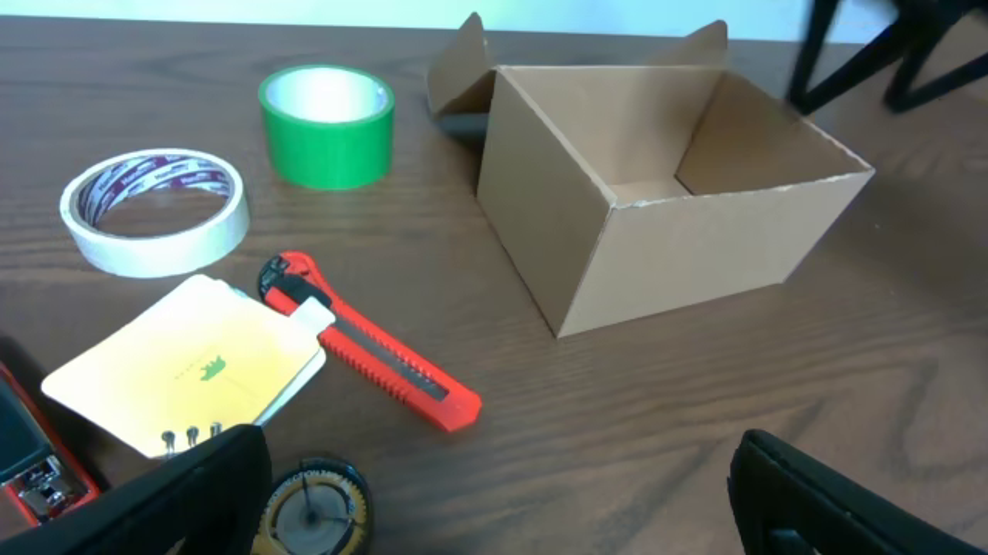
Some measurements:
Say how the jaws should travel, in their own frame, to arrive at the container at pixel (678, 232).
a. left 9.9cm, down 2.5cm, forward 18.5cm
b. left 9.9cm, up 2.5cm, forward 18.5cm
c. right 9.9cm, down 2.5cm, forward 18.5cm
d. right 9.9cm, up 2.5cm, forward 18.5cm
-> c
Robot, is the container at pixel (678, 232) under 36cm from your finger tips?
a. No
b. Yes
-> b
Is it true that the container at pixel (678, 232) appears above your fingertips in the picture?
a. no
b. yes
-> b
